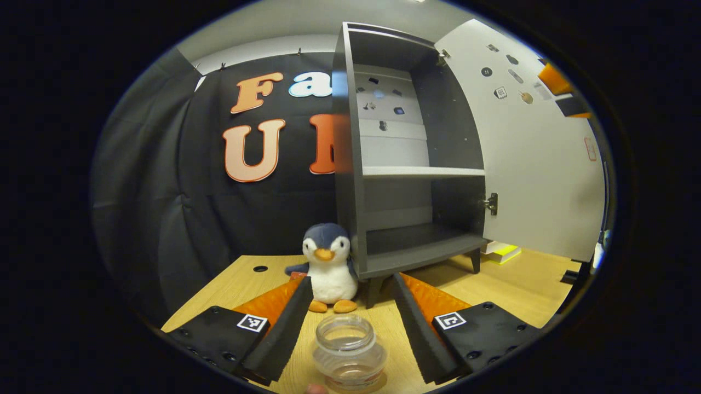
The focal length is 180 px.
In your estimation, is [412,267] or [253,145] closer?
[412,267]

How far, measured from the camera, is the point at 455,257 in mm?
511

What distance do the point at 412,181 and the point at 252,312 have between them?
1.986 feet

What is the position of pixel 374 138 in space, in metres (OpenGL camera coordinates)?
(0.089, 0.245, -0.579)

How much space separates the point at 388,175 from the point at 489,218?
0.30 m

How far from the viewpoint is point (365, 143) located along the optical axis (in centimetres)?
57.7

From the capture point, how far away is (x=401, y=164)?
1.978ft

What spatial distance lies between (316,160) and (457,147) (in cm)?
53.2

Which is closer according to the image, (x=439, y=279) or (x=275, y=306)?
(x=275, y=306)

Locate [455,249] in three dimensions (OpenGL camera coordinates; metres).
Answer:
(0.244, -0.133, -0.331)

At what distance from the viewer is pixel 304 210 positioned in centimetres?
69.7

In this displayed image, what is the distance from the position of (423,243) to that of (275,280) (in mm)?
460

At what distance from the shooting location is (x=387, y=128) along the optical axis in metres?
0.58

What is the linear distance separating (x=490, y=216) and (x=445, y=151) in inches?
12.04

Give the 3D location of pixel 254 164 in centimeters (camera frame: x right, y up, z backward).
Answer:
(-41.1, 16.4, -65.4)

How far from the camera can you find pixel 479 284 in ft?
1.04

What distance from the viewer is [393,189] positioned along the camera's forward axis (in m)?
0.58

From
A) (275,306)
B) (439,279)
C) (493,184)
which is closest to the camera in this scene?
(275,306)

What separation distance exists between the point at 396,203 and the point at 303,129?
20.28 inches

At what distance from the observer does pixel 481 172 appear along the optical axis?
0.34 m

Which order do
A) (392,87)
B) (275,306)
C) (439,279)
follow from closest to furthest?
1. (275,306)
2. (439,279)
3. (392,87)

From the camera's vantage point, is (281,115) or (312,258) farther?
(281,115)

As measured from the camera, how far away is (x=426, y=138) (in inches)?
23.97
